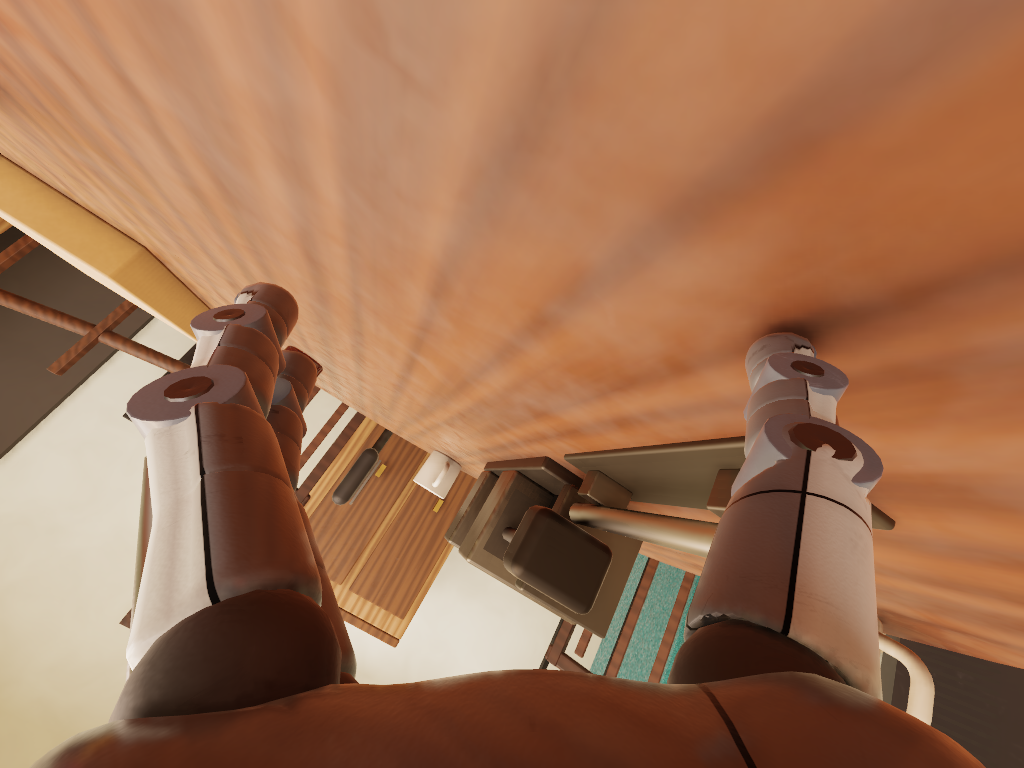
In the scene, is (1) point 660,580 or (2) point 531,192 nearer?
(2) point 531,192

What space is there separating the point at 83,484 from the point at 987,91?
4135 mm

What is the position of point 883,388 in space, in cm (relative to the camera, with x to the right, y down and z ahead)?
(11.9, 0.1, 12.5)

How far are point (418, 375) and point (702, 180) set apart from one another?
1.130 feet

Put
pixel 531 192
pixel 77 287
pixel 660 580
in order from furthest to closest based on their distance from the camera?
pixel 77 287, pixel 660 580, pixel 531 192

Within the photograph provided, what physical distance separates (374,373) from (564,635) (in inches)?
61.56

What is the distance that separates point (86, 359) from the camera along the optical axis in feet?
9.308

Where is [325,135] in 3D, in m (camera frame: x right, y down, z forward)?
(-0.077, -0.103, 0.161)

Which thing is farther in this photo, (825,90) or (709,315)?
(709,315)

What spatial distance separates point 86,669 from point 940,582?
4182mm

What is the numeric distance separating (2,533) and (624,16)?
169.26 inches

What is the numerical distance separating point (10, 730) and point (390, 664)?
2.219 metres

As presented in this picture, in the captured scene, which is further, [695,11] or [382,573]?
[382,573]

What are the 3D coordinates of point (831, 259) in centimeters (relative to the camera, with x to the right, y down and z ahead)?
(8.2, -3.2, 10.0)

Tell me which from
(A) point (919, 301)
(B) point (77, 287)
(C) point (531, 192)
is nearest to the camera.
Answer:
(A) point (919, 301)

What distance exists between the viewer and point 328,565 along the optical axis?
89.95 inches

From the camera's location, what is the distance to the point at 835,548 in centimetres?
5.7

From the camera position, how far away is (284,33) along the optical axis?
128mm

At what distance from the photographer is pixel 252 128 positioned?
18.4 centimetres

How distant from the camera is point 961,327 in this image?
0.098 m

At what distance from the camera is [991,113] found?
2.62 inches

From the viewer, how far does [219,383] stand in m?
0.070

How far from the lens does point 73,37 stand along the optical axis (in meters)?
0.197
